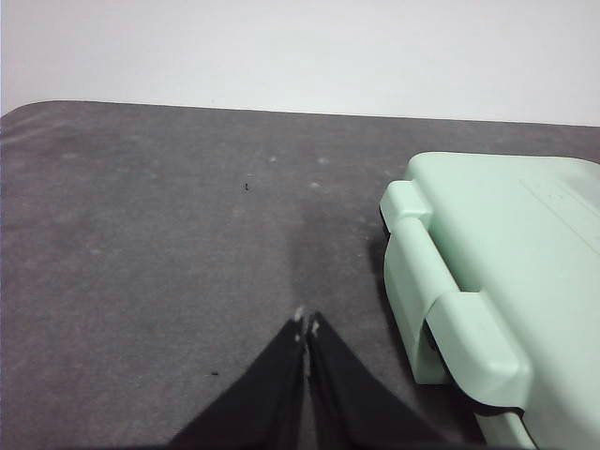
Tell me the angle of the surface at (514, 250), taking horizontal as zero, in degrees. 1 degree
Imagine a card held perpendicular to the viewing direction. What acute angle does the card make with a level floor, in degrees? 58 degrees
